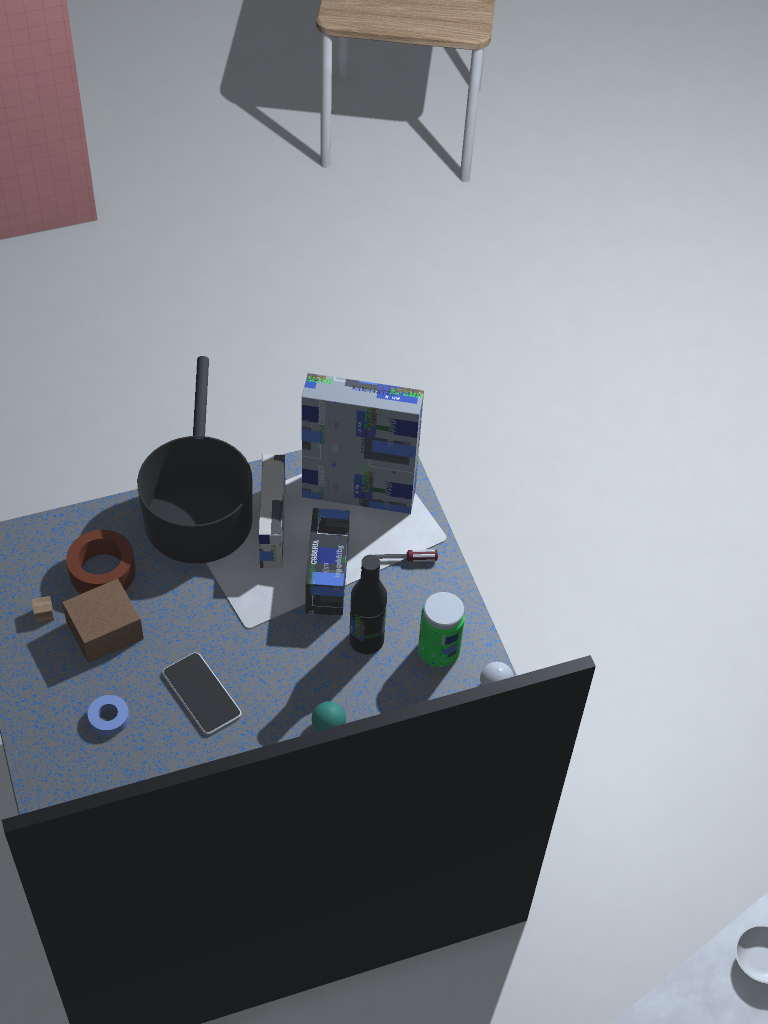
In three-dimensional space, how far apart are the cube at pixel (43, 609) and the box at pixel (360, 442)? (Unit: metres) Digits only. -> 0.61
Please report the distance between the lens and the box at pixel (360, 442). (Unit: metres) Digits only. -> 2.81
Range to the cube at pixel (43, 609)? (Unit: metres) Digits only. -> 2.76
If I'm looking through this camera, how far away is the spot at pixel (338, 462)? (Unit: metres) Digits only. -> 2.86
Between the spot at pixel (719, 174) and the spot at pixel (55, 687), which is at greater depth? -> spot at pixel (719, 174)
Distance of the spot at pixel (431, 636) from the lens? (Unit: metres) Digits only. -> 2.68
